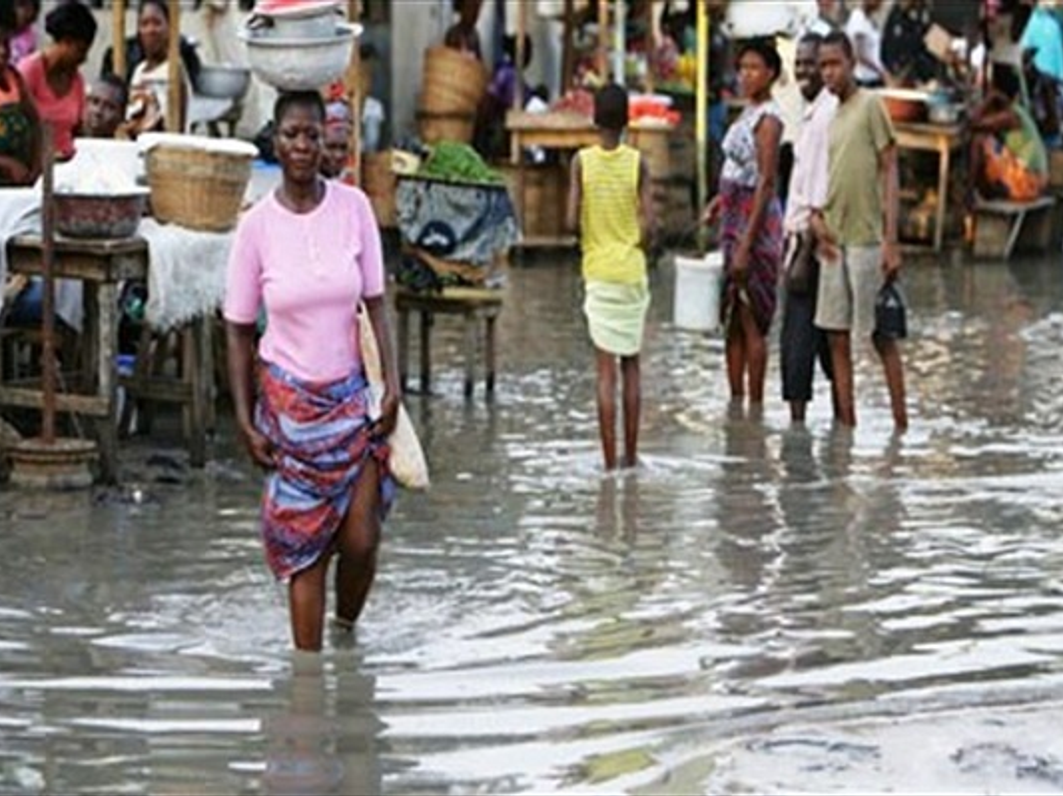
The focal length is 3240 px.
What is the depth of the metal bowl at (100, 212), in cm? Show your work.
Opposite edges: (53, 213), (144, 212)
Physical span ≈ 35.2 cm
Apparent span = sqrt((144 - 53)^2 + (213 - 212)^2) = 91 px
Depth = focal length * physical span / apparent span = 3240 * 35.2 / 91 = 1253.3 cm
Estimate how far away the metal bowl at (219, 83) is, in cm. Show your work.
Opposite edges: (197, 79), (248, 84)
Physical span ≈ 27.3 cm
Apparent span = sqrt((248 - 197)^2 + (84 - 79)^2) = 51 px
Depth = focal length * physical span / apparent span = 3240 * 27.3 / 51 = 1734.4 cm
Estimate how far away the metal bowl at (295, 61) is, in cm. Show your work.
Opposite edges: (246, 54), (355, 43)
Physical span ≈ 33.8 cm
Apparent span = sqrt((355 - 246)^2 + (54 - 43)^2) = 110 px
Depth = focal length * physical span / apparent span = 3240 * 33.8 / 110 = 995.6 cm
